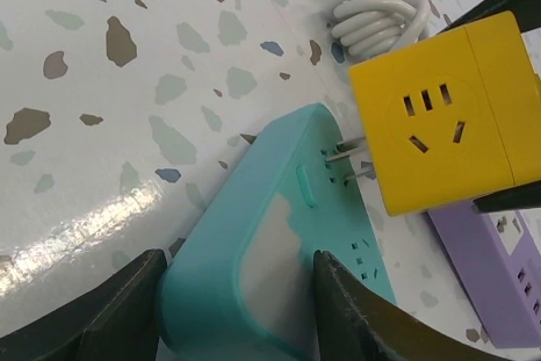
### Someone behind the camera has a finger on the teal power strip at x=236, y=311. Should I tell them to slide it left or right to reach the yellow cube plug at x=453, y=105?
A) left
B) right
B) right

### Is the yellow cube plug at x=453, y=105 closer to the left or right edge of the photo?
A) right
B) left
A) right

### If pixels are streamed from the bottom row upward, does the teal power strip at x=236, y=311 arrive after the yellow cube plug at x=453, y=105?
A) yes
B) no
B) no

